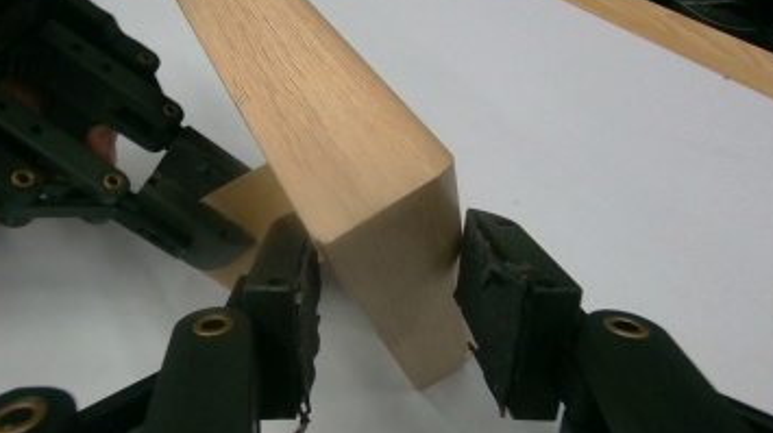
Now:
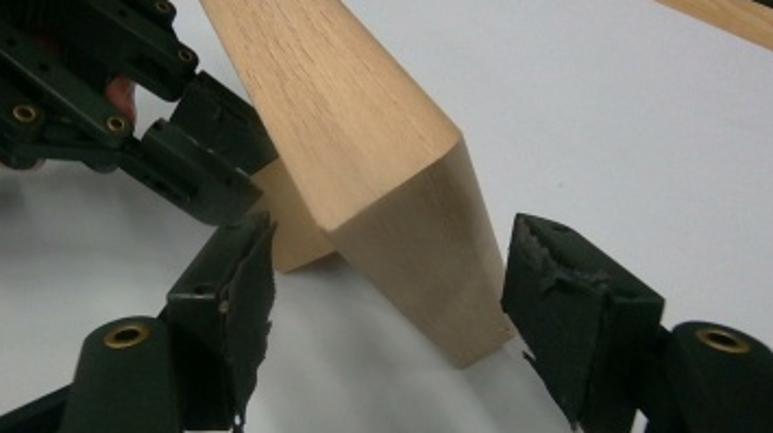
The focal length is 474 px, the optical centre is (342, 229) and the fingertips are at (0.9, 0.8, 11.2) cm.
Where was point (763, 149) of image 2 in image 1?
[704, 166]
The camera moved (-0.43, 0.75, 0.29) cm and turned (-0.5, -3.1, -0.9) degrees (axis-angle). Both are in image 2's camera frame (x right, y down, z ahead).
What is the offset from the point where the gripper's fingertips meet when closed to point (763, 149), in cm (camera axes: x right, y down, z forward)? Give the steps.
In image 1: (704, 166)
Lens distortion: small, but the shift is too small to rely on once the turn is undone
Estimated depth ≈ 23.6 cm
Right of the camera ≈ 21.2 cm
Down from the camera ≈ -4.1 cm
From the fingertips = (right, down, depth) - fingertips = (21.2, -4.1, 23.6) - (0.9, 0.8, 11.2) = (20.3, -4.9, 12.4) cm
Is that point where the fingertips would close? no
